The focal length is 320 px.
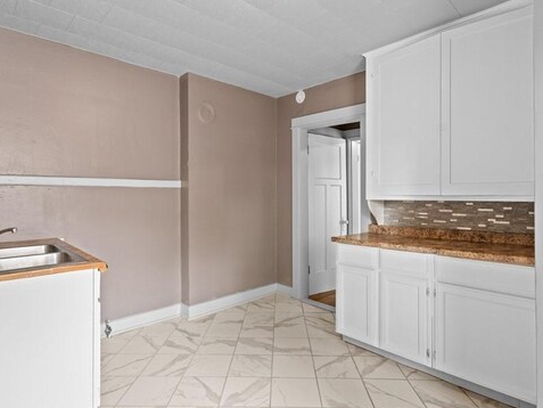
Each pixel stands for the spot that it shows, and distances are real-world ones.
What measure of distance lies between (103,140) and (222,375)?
2291 mm

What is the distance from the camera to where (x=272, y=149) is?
4316 millimetres

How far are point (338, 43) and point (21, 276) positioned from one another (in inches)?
108

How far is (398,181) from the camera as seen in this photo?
2.77 meters

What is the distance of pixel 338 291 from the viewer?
9.58ft

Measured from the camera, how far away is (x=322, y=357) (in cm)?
267

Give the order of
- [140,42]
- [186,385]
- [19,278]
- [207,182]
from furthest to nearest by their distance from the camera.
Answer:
1. [207,182]
2. [140,42]
3. [186,385]
4. [19,278]

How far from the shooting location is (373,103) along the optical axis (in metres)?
2.90

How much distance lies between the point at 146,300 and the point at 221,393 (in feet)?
4.90

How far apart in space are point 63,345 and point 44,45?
2.40 m

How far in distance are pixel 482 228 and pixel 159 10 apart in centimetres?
292

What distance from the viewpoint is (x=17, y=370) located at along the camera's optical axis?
159 centimetres

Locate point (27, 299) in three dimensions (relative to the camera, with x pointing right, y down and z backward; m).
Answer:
(-1.20, 0.47, -1.61)

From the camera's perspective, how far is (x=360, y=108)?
340cm

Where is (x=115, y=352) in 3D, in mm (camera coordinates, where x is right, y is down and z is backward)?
(-1305, 1241, -2745)

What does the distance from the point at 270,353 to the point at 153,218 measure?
176cm

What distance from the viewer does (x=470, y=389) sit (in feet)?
7.22

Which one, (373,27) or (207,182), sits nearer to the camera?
(373,27)

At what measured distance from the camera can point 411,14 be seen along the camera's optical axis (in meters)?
2.30

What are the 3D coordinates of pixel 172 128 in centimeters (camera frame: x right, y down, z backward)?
(-107, -82, -349)

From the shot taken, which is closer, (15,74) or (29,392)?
(29,392)

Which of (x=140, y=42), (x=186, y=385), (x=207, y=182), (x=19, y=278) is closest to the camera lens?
(x=19, y=278)

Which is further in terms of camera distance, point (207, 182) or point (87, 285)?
point (207, 182)
